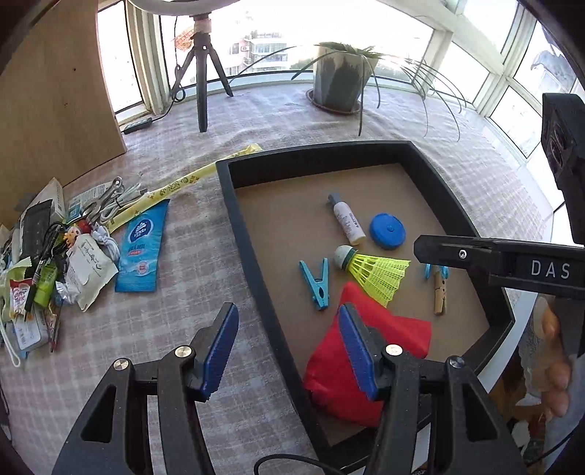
camera-to-spot at pixel (444, 208) distance (centimetres):
28.6
the spot at pixel (193, 425) depth value (centimetres):
4.4
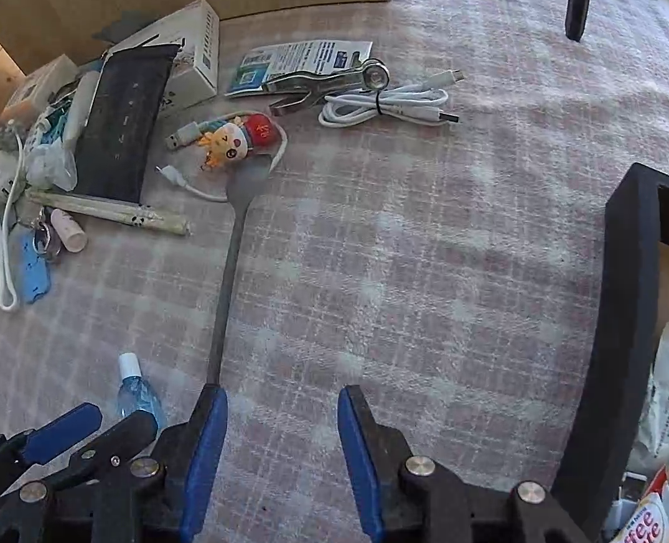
camera-to-spot at pixel (45, 91) distance (centimetres):
31.8
the spot at pixel (574, 316) depth value (centimetres):
16.8
